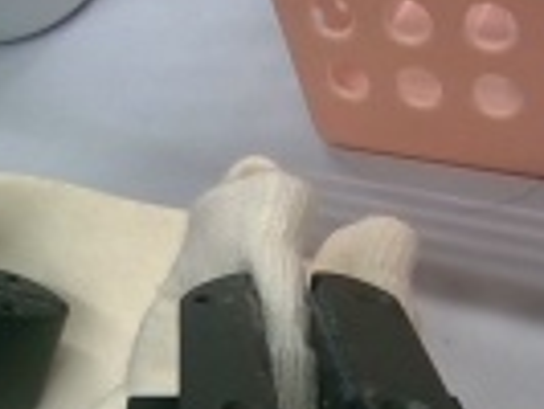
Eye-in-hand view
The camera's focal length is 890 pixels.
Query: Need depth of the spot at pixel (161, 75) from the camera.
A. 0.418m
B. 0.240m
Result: B. 0.240m
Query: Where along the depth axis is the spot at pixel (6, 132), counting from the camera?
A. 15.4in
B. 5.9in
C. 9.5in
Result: C. 9.5in
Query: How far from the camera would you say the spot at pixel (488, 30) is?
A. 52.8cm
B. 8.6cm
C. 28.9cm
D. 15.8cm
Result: D. 15.8cm
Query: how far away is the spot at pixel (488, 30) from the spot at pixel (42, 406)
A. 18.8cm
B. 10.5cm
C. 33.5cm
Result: B. 10.5cm
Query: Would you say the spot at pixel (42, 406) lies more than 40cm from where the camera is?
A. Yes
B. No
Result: B. No
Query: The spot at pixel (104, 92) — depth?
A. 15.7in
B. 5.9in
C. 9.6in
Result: C. 9.6in
